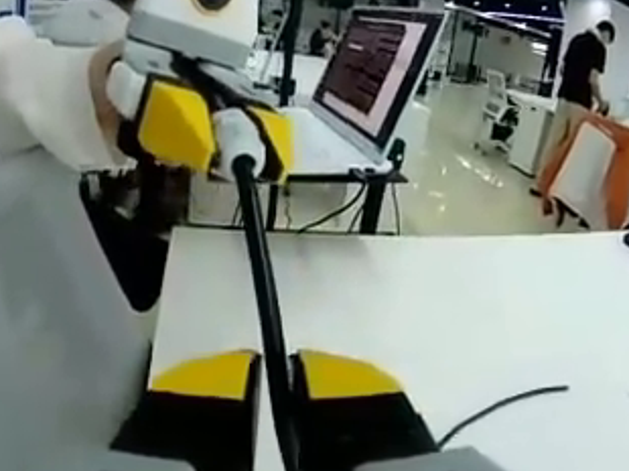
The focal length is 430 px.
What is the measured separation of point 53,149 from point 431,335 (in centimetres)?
47.1

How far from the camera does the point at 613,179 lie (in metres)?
1.993

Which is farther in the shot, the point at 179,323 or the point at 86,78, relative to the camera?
the point at 179,323

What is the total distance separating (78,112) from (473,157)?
14.189 feet

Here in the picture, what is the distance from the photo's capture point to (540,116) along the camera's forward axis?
3.459 metres

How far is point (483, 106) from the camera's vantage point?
4364 millimetres

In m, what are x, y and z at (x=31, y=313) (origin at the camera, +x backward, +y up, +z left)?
(-0.273, -0.069, 0.212)

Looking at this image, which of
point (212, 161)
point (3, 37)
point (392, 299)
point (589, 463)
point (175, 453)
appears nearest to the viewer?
point (175, 453)

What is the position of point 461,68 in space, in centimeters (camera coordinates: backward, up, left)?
(-497.5, 208.0, -193.7)

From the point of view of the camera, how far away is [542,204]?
282.1 cm

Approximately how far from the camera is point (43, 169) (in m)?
0.311

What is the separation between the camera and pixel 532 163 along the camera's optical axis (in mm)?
3653

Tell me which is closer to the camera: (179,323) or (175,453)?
(175,453)

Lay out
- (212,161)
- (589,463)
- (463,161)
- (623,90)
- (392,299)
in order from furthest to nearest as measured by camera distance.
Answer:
1. (623,90)
2. (463,161)
3. (392,299)
4. (589,463)
5. (212,161)

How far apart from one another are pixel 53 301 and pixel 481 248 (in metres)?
0.703

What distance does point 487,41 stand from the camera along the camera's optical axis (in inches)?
188.44

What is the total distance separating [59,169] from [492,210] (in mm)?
3016

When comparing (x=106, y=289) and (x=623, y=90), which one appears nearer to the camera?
(x=106, y=289)

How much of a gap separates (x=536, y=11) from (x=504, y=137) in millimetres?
2208

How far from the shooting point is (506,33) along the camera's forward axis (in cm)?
470.6

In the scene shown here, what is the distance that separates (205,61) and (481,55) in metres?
5.544

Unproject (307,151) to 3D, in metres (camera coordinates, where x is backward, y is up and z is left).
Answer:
(-0.656, 0.131, 0.011)

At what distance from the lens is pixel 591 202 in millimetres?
2151
